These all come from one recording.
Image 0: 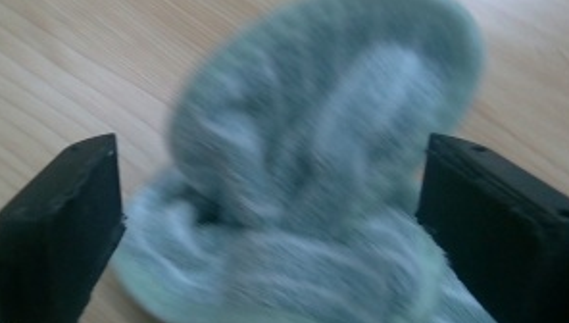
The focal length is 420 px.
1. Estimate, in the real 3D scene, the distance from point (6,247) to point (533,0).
approx 29.9 cm
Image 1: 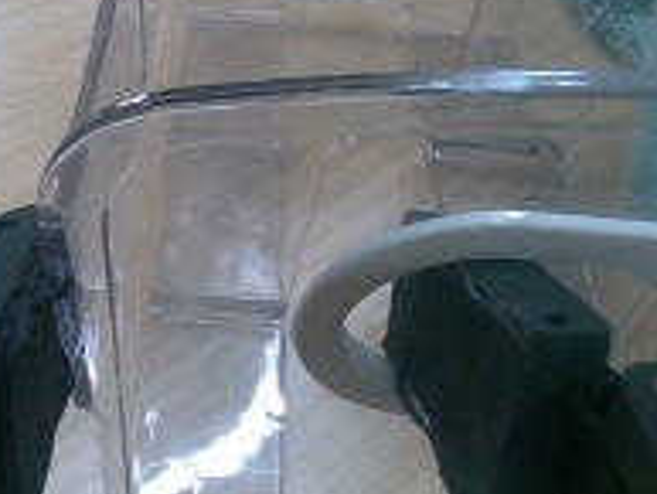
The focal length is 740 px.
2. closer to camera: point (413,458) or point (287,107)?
Point (287,107) sits closer.
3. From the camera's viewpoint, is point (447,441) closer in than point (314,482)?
Yes.
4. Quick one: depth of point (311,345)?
It's roughly 10.4 cm from the lens.
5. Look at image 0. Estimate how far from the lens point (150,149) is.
Close to 18.3 cm.
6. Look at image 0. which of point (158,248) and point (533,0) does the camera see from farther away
Point (533,0) is more distant.
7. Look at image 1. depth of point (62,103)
About 27.6 cm.
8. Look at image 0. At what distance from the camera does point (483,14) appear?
I'd estimate 25.1 cm.
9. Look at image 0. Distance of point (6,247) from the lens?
Its depth is about 5.9 cm.
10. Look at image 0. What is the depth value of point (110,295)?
16.1 cm.
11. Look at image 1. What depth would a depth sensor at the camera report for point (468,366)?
I'd say 9.2 cm.
